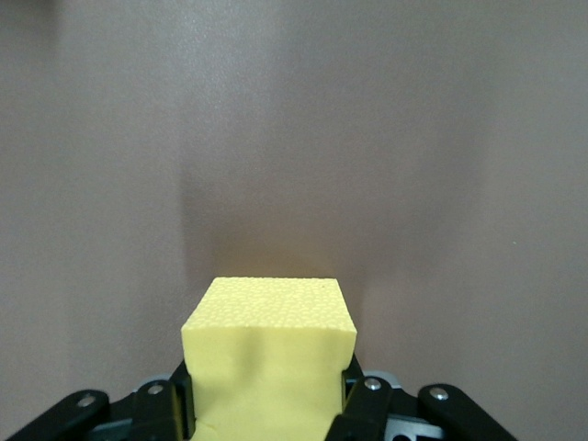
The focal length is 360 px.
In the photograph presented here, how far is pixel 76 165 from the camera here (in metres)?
0.166

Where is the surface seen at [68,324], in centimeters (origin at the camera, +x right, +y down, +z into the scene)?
(-11.4, 5.1, 17.6)

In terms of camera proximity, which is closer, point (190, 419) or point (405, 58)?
point (190, 419)

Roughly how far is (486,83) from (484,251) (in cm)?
8.2

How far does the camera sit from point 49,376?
0.180 meters

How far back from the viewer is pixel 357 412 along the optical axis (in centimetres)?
9.5

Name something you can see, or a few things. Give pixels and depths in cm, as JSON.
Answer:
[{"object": "yellow cube", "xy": [269, 357], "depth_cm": 11.6}]

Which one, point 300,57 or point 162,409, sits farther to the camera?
point 300,57

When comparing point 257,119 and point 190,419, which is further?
point 257,119

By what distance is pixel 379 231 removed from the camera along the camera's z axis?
0.581 ft

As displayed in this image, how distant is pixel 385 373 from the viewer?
0.575 feet

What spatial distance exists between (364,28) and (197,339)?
5.84 inches

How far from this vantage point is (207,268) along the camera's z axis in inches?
6.93

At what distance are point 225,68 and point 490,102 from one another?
0.413 feet

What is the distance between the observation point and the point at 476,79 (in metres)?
0.167

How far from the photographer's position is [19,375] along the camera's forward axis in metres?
0.180

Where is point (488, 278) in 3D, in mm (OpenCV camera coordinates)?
(100, 30, 184)

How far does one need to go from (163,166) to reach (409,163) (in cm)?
11.7
